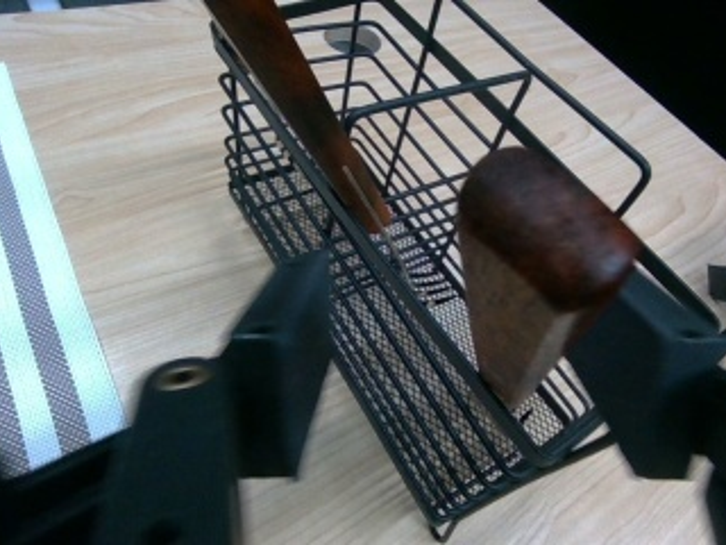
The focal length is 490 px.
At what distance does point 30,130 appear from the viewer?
31.5cm

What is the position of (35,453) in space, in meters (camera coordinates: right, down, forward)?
(-0.135, 0.075, 0.216)

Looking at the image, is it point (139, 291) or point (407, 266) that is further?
point (407, 266)

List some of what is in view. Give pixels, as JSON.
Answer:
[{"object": "black wire caddy", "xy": [425, 282]}, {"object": "wooden utensil handle", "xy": [532, 273]}]

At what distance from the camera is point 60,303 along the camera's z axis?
0.26 meters

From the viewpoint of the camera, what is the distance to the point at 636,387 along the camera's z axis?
0.08 metres

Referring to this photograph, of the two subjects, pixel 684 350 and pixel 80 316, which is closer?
pixel 684 350

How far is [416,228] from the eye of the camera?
0.30 m

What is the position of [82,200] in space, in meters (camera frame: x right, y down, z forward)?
(-0.157, -0.040, 0.291)

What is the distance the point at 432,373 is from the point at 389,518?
7.4cm

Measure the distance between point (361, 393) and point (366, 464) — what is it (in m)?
0.03

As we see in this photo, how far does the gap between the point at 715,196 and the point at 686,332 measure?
39.7 cm

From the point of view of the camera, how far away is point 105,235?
0.28 metres

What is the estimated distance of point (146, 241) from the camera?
0.925 feet

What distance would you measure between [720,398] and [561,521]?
0.19 meters

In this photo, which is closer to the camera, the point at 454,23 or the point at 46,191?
the point at 46,191

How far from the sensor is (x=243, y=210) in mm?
302

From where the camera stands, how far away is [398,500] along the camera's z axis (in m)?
0.22
